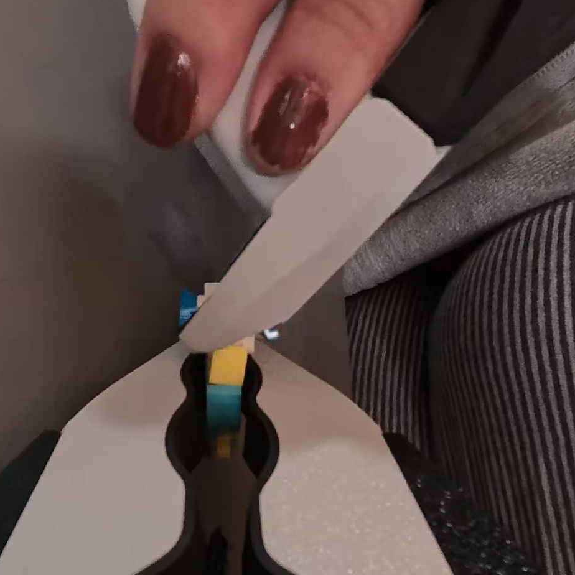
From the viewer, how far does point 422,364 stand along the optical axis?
254 millimetres

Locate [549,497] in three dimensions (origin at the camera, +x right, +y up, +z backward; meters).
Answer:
(0.090, -0.075, -0.177)

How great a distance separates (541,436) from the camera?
18.4 centimetres

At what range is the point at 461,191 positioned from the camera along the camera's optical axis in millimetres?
252

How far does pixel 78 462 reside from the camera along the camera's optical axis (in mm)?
79

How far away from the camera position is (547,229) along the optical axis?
0.729 feet

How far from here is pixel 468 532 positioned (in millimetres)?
74

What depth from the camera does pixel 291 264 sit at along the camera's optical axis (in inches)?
3.57

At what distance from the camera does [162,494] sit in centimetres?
7.4

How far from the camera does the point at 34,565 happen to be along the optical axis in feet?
0.194
